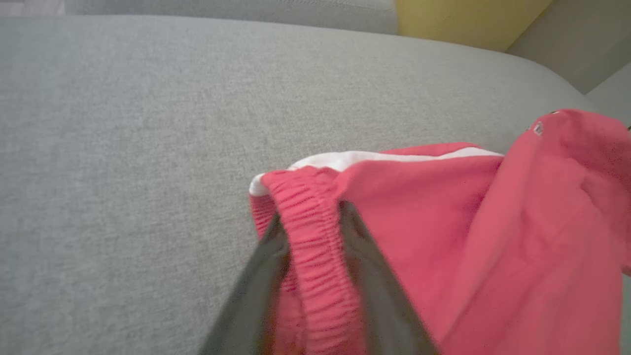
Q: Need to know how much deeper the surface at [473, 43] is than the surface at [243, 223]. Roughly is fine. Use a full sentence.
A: How much farther the surface at [473, 43] is than the surface at [243, 223] from the camera: 41 cm.
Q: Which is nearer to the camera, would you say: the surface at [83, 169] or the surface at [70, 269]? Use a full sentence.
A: Comparing the surface at [83, 169] and the surface at [70, 269], the smaller distance from the camera belongs to the surface at [70, 269].
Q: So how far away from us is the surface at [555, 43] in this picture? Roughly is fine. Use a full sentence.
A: The surface at [555, 43] is at a depth of 53 cm.
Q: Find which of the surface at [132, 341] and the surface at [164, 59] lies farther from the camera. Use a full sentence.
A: Looking at the surface at [132, 341] and the surface at [164, 59], the one further back is the surface at [164, 59].
